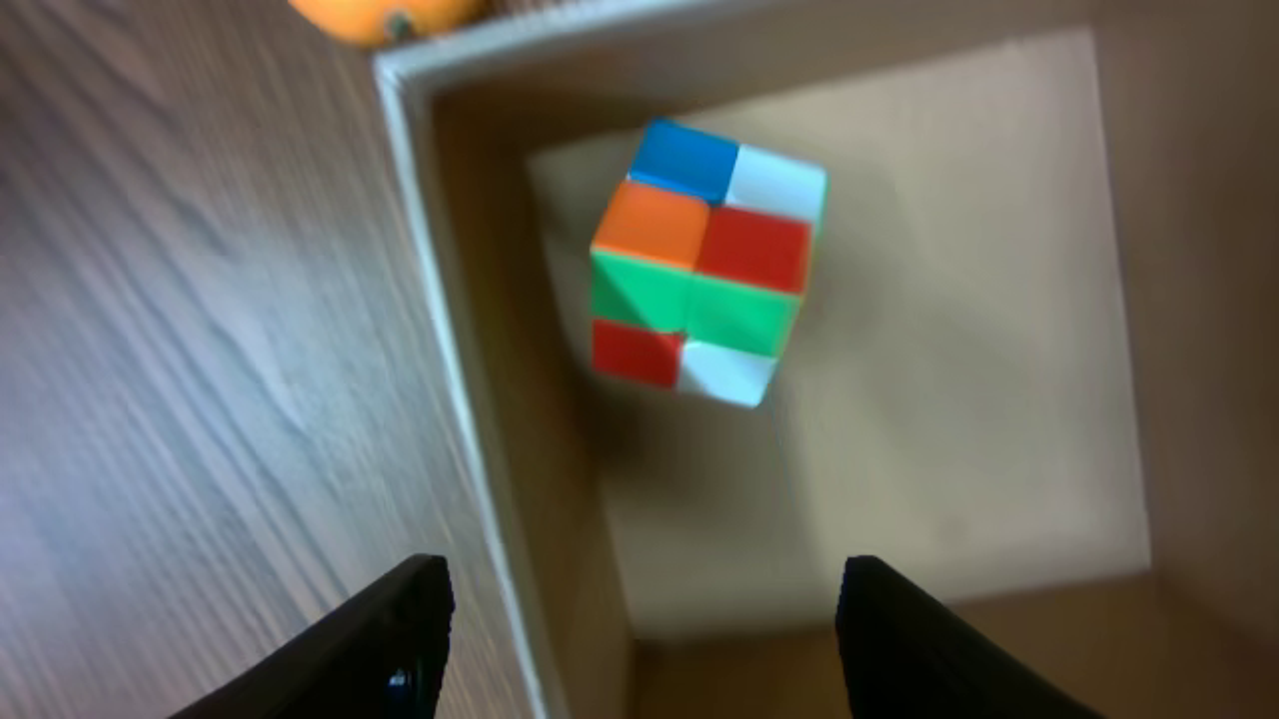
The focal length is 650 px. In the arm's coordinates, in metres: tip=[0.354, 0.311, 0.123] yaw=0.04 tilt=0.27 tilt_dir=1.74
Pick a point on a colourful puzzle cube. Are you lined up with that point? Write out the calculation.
Colourful puzzle cube: at (704, 262)
Where the gripper would land: (649, 399)
Error right in the image: about 0.013 m
Error up in the image: about 0.048 m
Image right, in the arm's axes = (cos(yaw), sin(yaw)) = (cos(0.04), sin(0.04)) = (0.999, 0.040)
Image up, in the arm's axes = (-sin(yaw), cos(yaw)) = (-0.040, 0.999)
Move = error right * image right + error up * image up = 0.013 * (0.999, 0.040) + 0.048 * (-0.040, 0.999) = (0.011, 0.048) m
Target = tip + move = (0.354, 0.311) + (0.011, 0.048) = (0.365, 0.359) m
Length of the move = sqrt(0.011^2 + 0.048^2) = 0.049 m
Lined up (within 0.02 m)? 0.049 >= 0.02, so no
